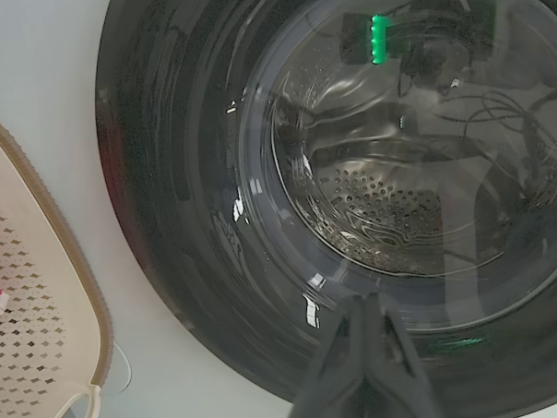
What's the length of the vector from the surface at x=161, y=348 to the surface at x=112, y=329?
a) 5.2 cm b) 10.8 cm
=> a)
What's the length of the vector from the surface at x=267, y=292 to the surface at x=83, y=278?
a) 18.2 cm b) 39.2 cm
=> a)
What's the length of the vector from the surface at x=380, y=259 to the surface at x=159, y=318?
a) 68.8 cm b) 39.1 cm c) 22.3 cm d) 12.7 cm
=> c)
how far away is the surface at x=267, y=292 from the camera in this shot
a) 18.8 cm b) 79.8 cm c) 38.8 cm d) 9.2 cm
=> c)
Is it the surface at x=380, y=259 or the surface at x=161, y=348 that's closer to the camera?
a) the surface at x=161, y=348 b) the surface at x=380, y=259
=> b)
